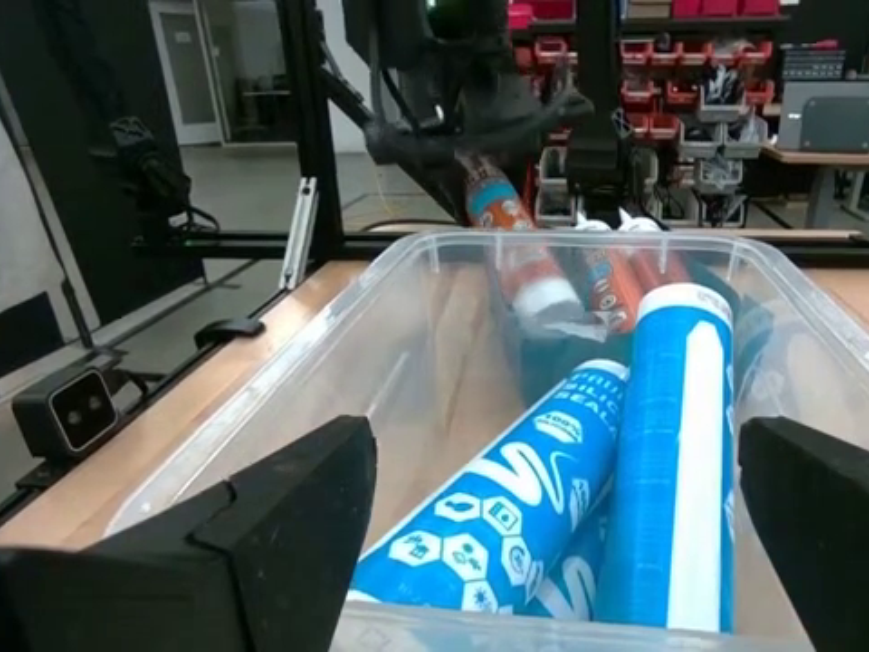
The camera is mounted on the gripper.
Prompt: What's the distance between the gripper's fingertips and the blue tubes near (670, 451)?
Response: Around 11.5 centimeters to the blue tubes near (670, 451).

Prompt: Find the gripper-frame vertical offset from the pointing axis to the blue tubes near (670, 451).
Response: You'd move 5.8 centimeters down.

